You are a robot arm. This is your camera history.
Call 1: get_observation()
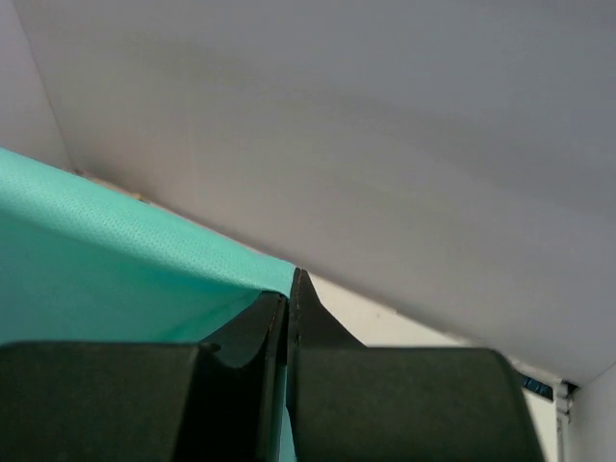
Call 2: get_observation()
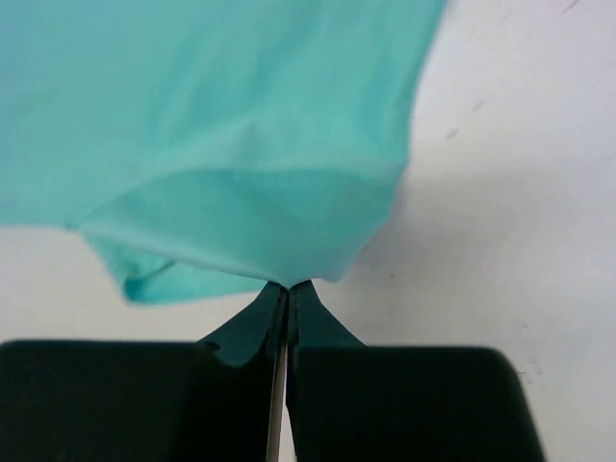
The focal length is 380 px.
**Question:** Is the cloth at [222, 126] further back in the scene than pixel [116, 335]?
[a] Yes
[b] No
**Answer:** [b]

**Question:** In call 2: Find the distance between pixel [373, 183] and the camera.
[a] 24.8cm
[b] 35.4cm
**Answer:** [a]

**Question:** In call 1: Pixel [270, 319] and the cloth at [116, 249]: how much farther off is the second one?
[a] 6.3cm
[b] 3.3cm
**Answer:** [a]

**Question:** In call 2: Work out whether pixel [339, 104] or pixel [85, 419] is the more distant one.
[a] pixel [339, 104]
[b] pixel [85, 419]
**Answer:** [a]

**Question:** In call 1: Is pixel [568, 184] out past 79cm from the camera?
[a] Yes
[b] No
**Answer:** [b]

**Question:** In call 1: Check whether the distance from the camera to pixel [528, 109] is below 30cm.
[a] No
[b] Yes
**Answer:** [a]

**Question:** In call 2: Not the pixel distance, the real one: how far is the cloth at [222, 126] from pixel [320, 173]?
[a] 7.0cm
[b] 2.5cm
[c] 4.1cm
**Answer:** [a]

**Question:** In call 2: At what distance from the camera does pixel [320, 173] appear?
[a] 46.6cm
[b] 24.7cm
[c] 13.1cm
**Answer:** [b]

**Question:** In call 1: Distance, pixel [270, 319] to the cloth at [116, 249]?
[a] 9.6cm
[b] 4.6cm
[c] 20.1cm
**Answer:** [a]

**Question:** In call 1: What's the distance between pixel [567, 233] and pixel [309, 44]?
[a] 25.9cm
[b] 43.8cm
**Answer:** [b]

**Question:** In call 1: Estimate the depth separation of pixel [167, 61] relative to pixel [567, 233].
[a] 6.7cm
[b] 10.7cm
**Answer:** [b]

